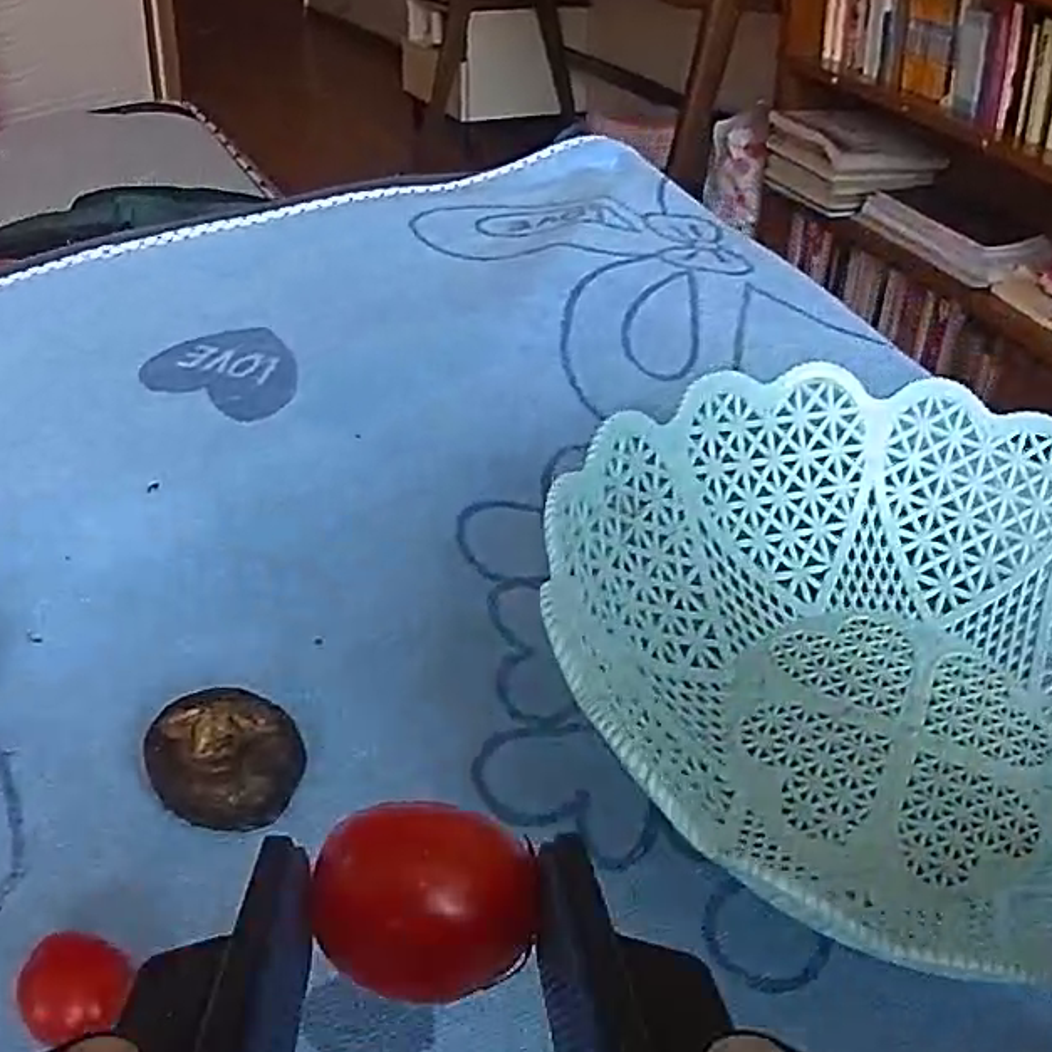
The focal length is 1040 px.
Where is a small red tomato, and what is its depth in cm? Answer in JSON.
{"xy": [74, 987], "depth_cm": 20.5}
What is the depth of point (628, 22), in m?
2.398
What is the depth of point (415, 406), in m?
0.388
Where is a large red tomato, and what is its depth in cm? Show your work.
Pixel: (423, 901)
Edge pixels: (422, 802), (422, 1004)
Apparent span = 1004 - 802 = 202 px
Physical span ~ 2.5 cm
Distance from the camera = focal length * physical span / apparent span = 1040 * 2.5 / 202 = 12.9 cm
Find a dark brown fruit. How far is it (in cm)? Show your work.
Pixel: (223, 755)
Edge pixels: (152, 723), (294, 795)
Apparent span = sqrt((294 - 152)**2 + (795 - 723)**2) = 159 px
Physical span ~ 4.1 cm
Distance from the camera = focal length * physical span / apparent span = 1040 * 4.1 / 159 = 26.8 cm
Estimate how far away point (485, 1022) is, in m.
0.222
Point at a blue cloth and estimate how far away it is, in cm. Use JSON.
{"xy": [133, 537], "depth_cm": 34.2}
